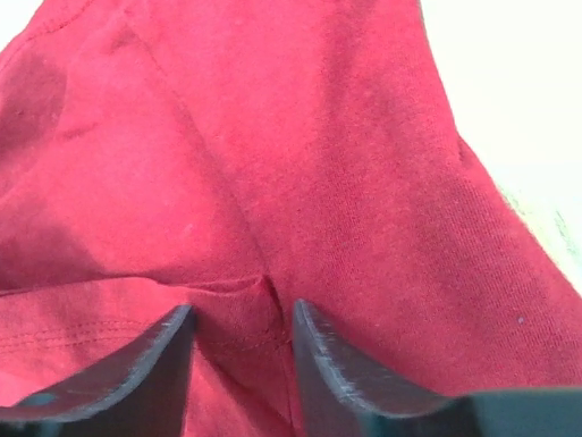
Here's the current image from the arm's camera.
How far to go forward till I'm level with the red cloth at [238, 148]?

about 0.039 m

